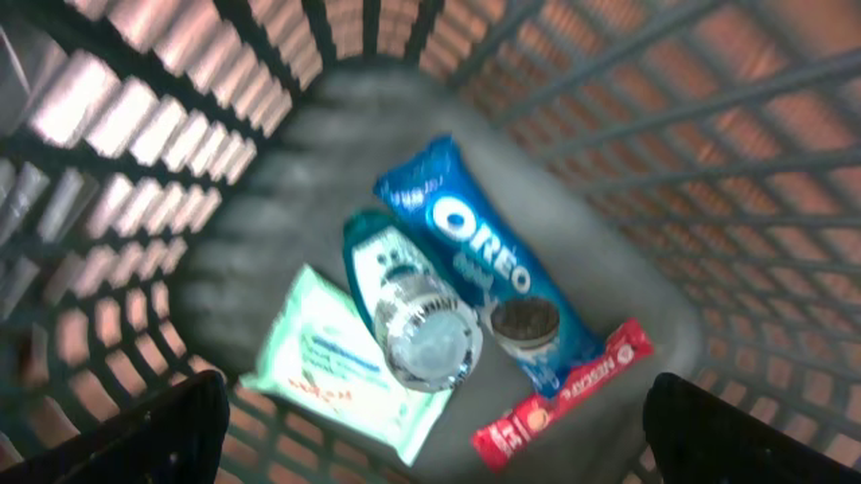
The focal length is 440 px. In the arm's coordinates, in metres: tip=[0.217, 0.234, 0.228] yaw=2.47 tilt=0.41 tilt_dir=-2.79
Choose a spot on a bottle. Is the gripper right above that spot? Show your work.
Bottle: at (420, 320)
Where the gripper would land: (403, 341)
Offset right in the picture: about 0.006 m
Offset up in the picture: about 0.006 m
Picture right, in the arm's axes = (cos(yaw), sin(yaw)) = (cos(2.47), sin(2.47)) = (-0.783, 0.622)
Picture up, in the arm's axes = (-sin(yaw), cos(yaw)) = (-0.622, -0.783)
Move = offset right * picture right + offset up * picture up = 0.006 * (-0.783, 0.622) + 0.006 * (-0.622, -0.783) = (-0.008, -0.001) m
Goal = tip + move = (0.217, 0.234) + (-0.008, -0.001) = (0.209, 0.233) m
Length of the move = sqrt((-0.008)^2 + (-0.001)^2) = 0.008 m
Lined up (within 0.02 m)? 0.008 < 0.02, so yes
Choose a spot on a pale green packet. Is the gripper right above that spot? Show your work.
Pale green packet: at (320, 363)
Where the gripper would land: (403, 341)
Offset right in the picture: about -0.030 m
Offset up in the picture: about -0.061 m
Picture right, in the arm's axes = (cos(yaw), sin(yaw)) = (cos(2.47), sin(2.47)) = (-0.783, 0.622)
Picture up, in the arm's axes = (-sin(yaw), cos(yaw)) = (-0.622, -0.783)
Move = offset right * picture right + offset up * picture up = -0.030 * (-0.783, 0.622) + (-0.061) * (-0.622, -0.783) = (0.061, 0.029) m
Goal = tip + move = (0.217, 0.234) + (0.061, 0.029) = (0.278, 0.263) m
Length of the move = sqrt(0.061^2 + 0.029^2) = 0.068 m
Lined up (within 0.02 m)? 0.068 >= 0.02, so no
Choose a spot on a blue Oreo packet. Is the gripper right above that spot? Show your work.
Blue Oreo packet: at (428, 190)
Where the gripper would land: (403, 341)
Offset right in the picture: about 0.039 m
Offset up in the picture: about 0.048 m
Picture right, in the arm's axes = (cos(yaw), sin(yaw)) = (cos(2.47), sin(2.47)) = (-0.783, 0.622)
Picture up, in the arm's axes = (-sin(yaw), cos(yaw)) = (-0.622, -0.783)
Move = offset right * picture right + offset up * picture up = 0.039 * (-0.783, 0.622) + 0.048 * (-0.622, -0.783) = (-0.060, -0.013) m
Goal = tip + move = (0.217, 0.234) + (-0.060, -0.013) = (0.157, 0.221) m
Length of the move = sqrt((-0.060)^2 + (-0.013)^2) = 0.061 m
Lined up (within 0.02 m)? 0.061 >= 0.02, so no
